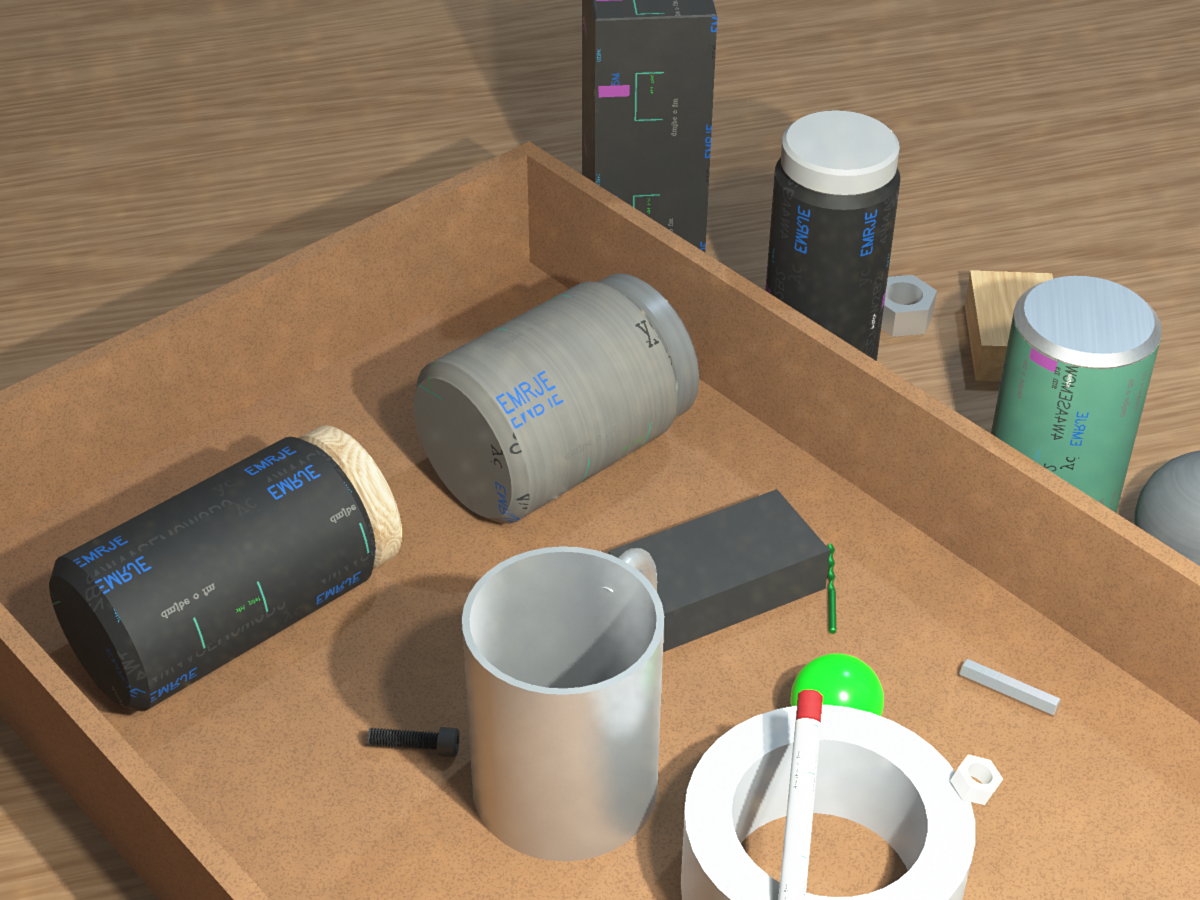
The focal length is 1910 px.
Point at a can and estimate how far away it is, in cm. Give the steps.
Pixel: (1078, 380)
Edge pixels: (1050, 471), (1099, 278)
Size in the image = √((1099 - 1050)² + (471 - 278)²) = 199 px
True size ≈ 9.1 cm
Distance from the camera = focal length × true size / size in the image = 1910 × 9.1 / 199 = 87.3 cm
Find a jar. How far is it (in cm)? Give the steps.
Pixel: (555, 395)
Edge pixels: (433, 466), (679, 319)
Size in the image = √((679 - 433)² + (466 - 319)²) = 287 px
True size ≈ 14.0 cm
Distance from the camera = focal length × true size / size in the image = 1910 × 14.0 / 287 = 93.2 cm
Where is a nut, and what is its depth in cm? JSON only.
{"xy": [980, 772], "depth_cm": 75.5}
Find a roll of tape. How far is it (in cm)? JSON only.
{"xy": [850, 785], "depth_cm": 78.6}
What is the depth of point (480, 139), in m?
1.194
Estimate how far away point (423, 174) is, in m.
1.164
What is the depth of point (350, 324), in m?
1.018
